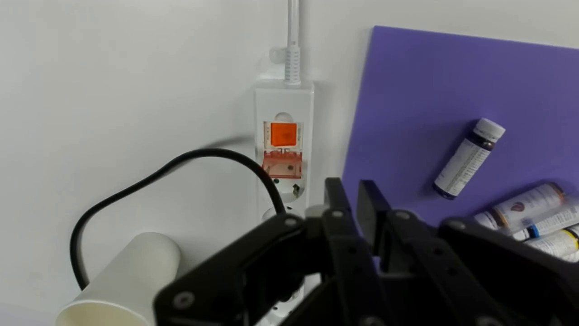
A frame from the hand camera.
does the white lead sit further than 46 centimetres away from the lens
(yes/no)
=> No
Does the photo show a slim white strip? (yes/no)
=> Yes
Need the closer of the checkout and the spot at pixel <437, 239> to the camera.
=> Not found
